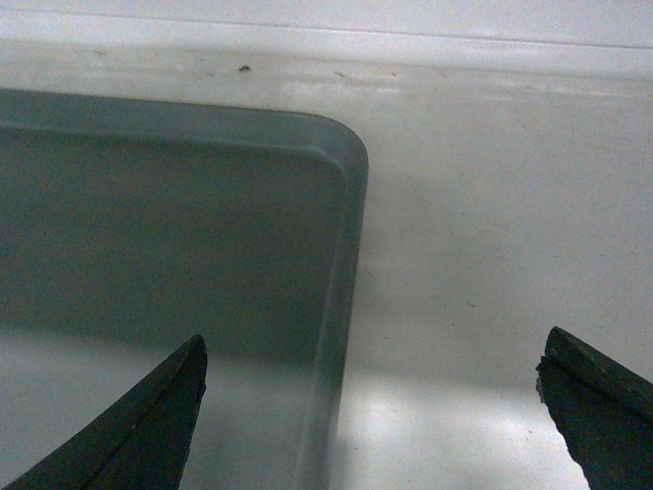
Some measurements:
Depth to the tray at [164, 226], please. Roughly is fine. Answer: about 0.18m
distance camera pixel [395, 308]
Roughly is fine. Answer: about 0.15m
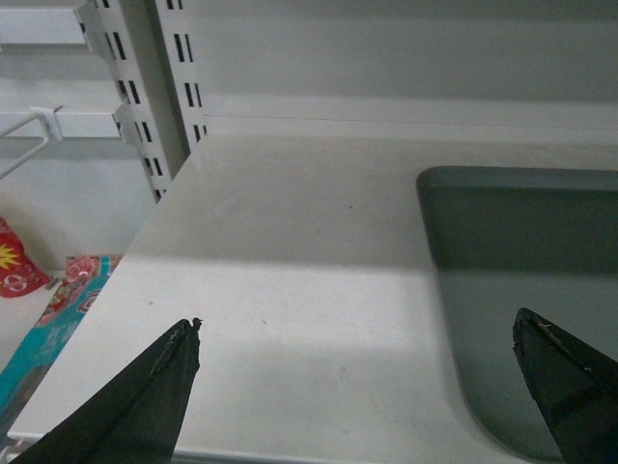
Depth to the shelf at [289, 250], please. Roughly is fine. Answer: about 0.31m
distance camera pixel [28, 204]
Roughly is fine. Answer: about 0.54m
